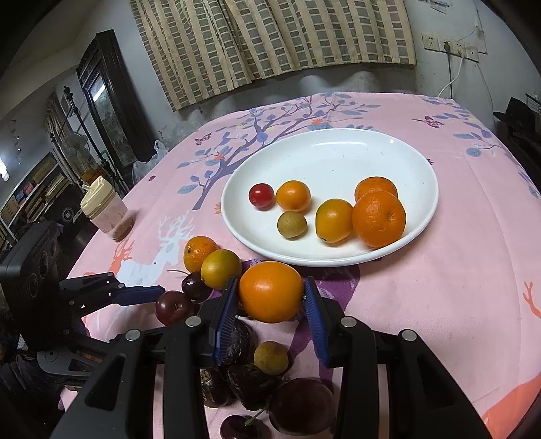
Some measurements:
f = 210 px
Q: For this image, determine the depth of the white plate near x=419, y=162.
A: 19.7 cm
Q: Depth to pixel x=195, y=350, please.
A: 6.4 cm
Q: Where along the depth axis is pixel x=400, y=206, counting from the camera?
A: 13.8 cm
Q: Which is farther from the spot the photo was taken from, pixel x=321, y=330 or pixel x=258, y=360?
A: pixel x=258, y=360
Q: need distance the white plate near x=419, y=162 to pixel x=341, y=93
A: 44.1 cm
